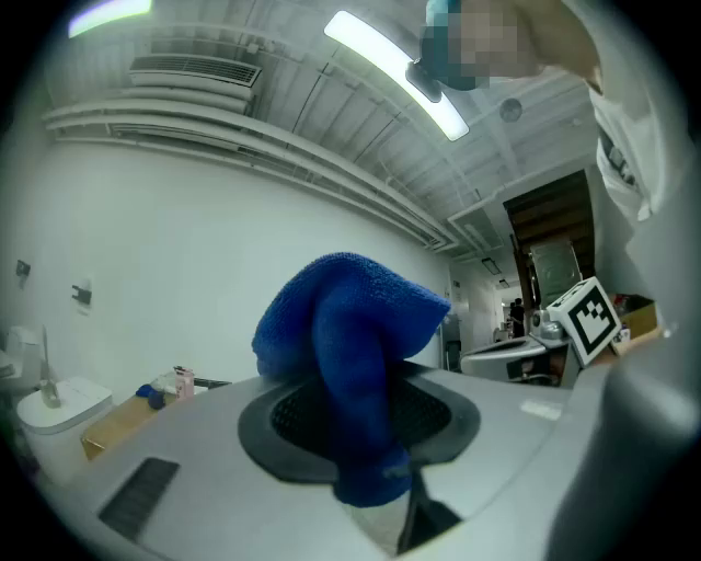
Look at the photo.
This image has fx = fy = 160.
Query: camera distance: the bright blue terry cloth at (348, 319) less than the spot at (388, 258)?
Result: Yes
Query: Which one is more in the foreground, the spot at (265, 153) or the spot at (457, 241)?
Result: The spot at (265, 153)
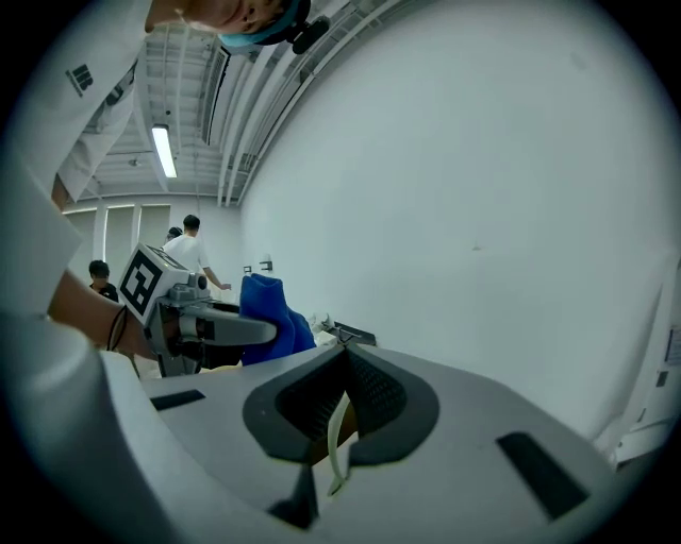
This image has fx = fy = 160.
Query: camera distance: the spot at (409, 164) less than the spot at (291, 250)?
Result: Yes
Query: Which one is more in the foreground, the spot at (253, 252) or the spot at (239, 194)?
Result: The spot at (253, 252)
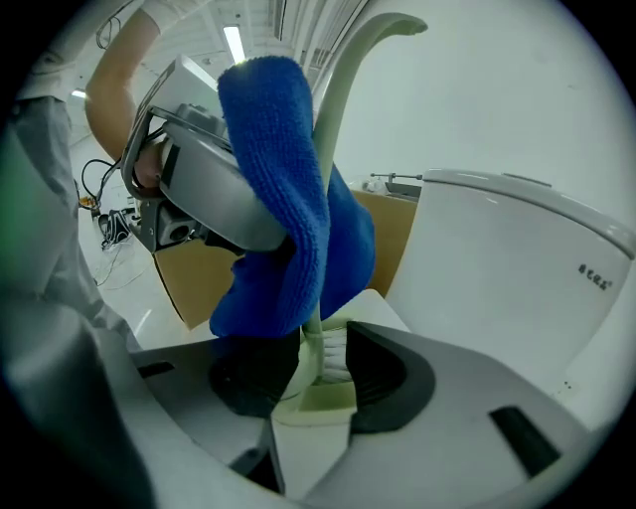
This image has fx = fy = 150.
Query: camera distance: the spot at (394, 230) less than the spot at (182, 248)?
Result: No
Query: Which one is more in the foreground, the spot at (429, 292) or the spot at (398, 290)?
Result: The spot at (429, 292)
